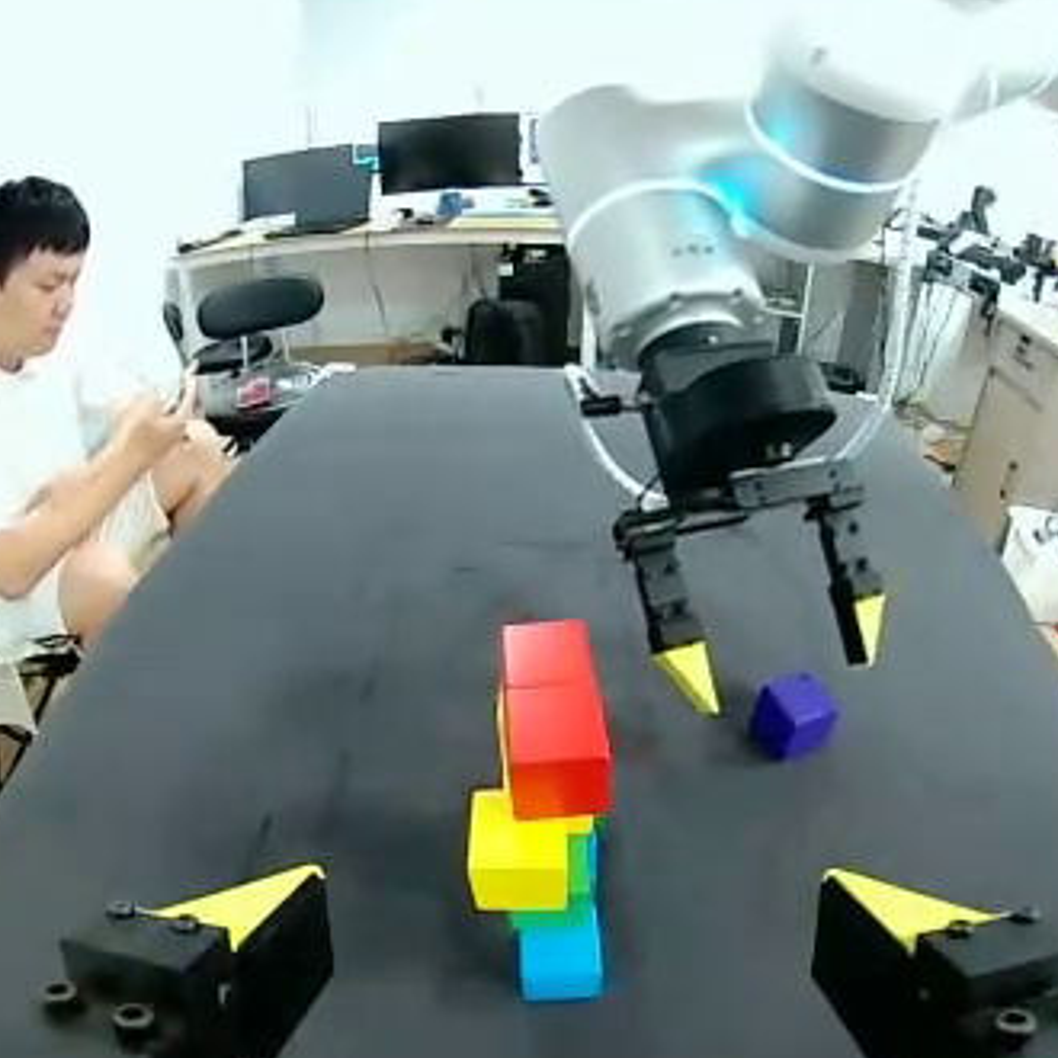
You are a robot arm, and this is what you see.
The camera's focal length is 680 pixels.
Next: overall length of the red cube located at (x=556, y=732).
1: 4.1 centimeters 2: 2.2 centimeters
1
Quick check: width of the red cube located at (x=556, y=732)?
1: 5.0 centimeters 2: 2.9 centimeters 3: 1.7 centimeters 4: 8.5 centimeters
2
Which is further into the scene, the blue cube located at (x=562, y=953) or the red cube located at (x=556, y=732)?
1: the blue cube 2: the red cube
1
